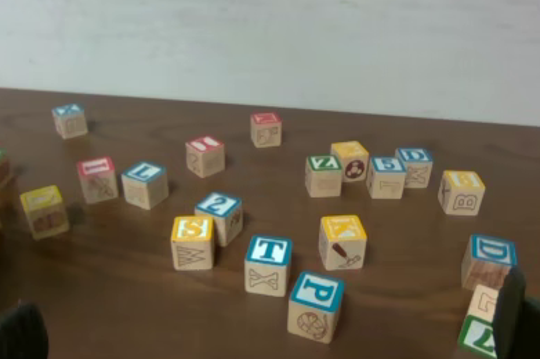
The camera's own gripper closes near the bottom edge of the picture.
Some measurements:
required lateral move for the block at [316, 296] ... Right
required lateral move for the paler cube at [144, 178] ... Left
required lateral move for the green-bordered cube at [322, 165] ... Right
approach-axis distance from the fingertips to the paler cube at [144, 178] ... 290mm
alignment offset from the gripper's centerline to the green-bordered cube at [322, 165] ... Right: 49mm; down: 92mm
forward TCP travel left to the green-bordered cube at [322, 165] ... 318mm
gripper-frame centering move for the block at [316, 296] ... Right: 30mm; down: 112mm
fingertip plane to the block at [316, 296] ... 154mm
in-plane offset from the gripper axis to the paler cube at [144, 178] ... Left: 112mm; down: 94mm
